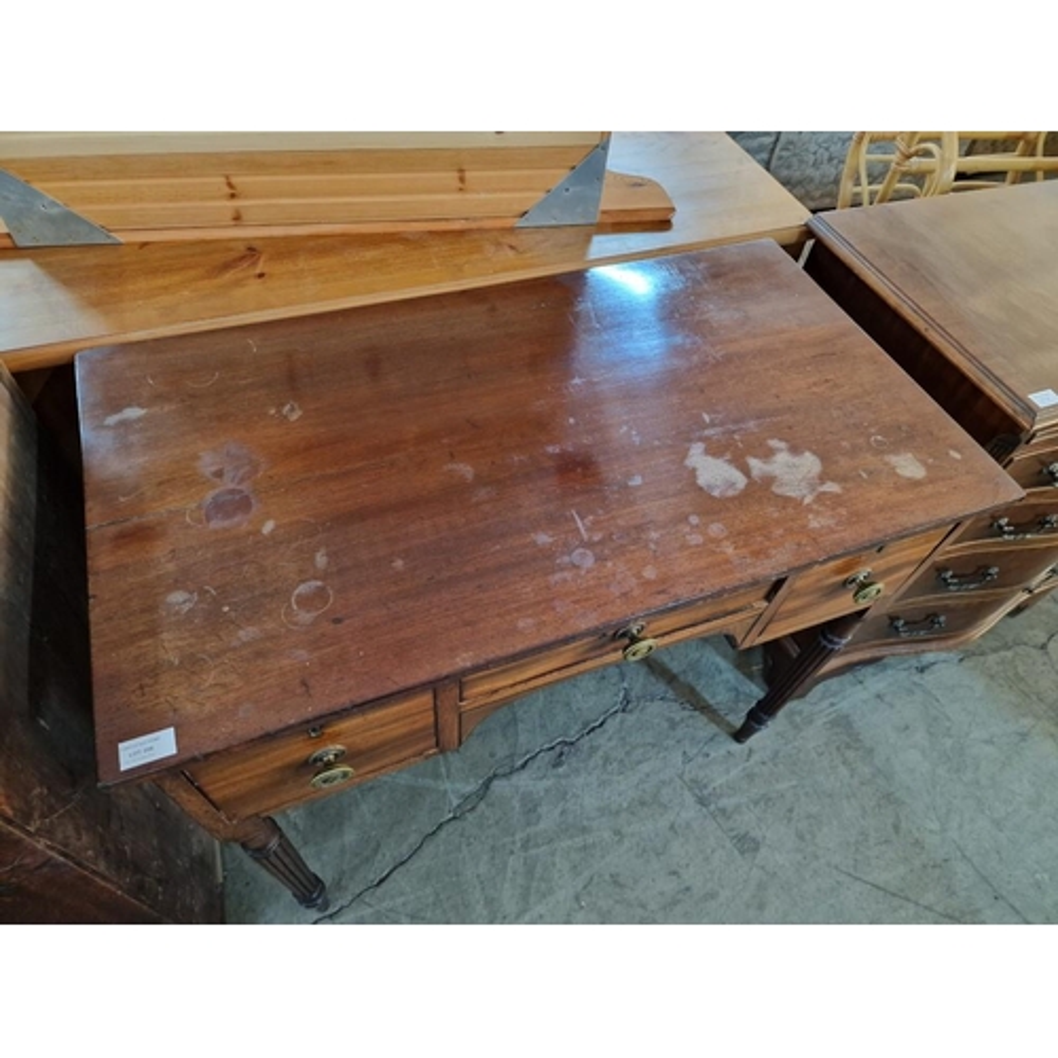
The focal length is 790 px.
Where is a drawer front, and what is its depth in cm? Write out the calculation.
Pixel: (612, 646)
Opposite edges: (462, 695), (764, 597)
Apparent size = √((764 − 462)² + (695 − 597)²) = 318 px
Real size ≈ 36.1 cm
Depth = focal length × real size / apparent size = 790 × 36.1 / 318 = 89.7 cm
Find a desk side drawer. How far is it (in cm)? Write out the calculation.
Pixel: (318, 756)
Opposite edges: (204, 792), (434, 722)
Apparent size = √((434 − 204)² + (792 − 722)²) = 240 px
Real size ≈ 25.7 cm
Depth = focal length × real size / apparent size = 790 × 25.7 / 240 = 84.6 cm
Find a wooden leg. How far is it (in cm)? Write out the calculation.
Pixel: (250, 841)
Opposite edges: (159, 775), (326, 896)
Apparent size = √((326 − 159)² + (896 − 775)²) = 206 px
Real size ≈ 25.6 cm
Depth = focal length × real size / apparent size = 790 × 25.6 / 206 = 98.2 cm
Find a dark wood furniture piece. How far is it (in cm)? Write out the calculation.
Pixel: (483, 515)
Opposite edges: (96, 616), (927, 400)
Apparent size = √((927 − 96)² + (616 − 400)²) = 859 px
Real size ≈ 95.6 cm
Depth = focal length × real size / apparent size = 790 × 95.6 / 859 = 87.9 cm
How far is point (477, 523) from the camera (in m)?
0.85
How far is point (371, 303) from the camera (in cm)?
106.6
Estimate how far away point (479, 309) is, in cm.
107.3
